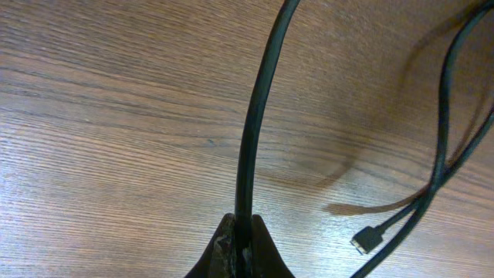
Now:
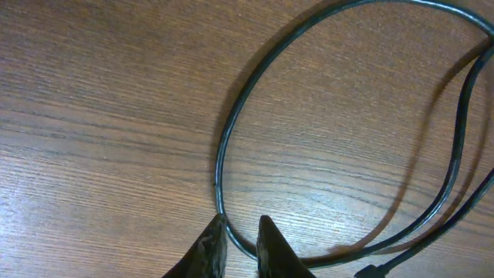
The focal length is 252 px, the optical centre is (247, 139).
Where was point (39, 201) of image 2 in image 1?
[14, 167]
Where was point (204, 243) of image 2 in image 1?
on the gripper
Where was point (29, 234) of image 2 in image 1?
[5, 203]
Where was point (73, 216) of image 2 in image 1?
[54, 184]
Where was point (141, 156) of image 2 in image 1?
[128, 119]
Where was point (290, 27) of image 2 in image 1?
out of view
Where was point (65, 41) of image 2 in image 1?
out of view
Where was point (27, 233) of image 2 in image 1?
[3, 202]
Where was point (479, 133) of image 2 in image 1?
[474, 103]
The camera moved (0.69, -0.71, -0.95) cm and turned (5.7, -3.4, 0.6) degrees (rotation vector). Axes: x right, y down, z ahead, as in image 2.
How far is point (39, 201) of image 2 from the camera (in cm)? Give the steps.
Same point in image 1: (14, 167)
Lens distortion: small
With the camera's turn undone = (14, 167) rotated by (-5.7, 3.4, -0.6) degrees = (37, 193)
Shift in y = 193 - 201 = -8 px, too small to triangulate
Depth by eye ≈ 15.4 cm
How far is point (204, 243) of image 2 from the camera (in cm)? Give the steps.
Same point in image 1: it moves with the camera, so can't triangulate
Depth by eye ≈ 6.9 cm
